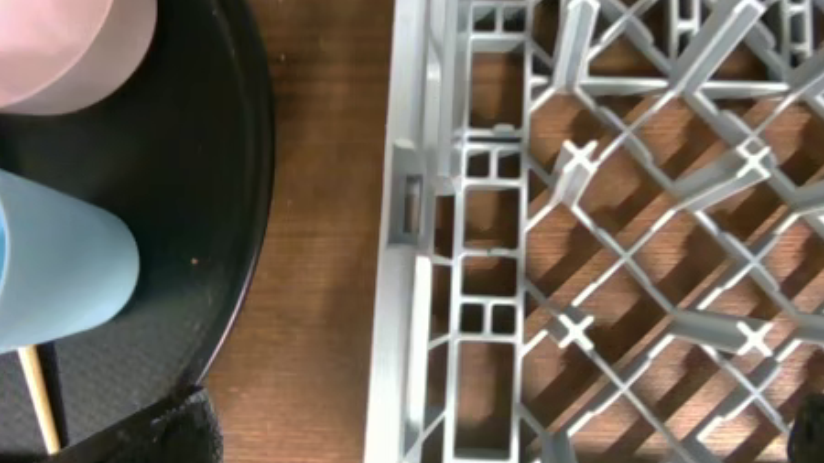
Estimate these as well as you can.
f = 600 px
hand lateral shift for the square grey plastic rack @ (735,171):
74mm to the right
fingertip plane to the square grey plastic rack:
103mm
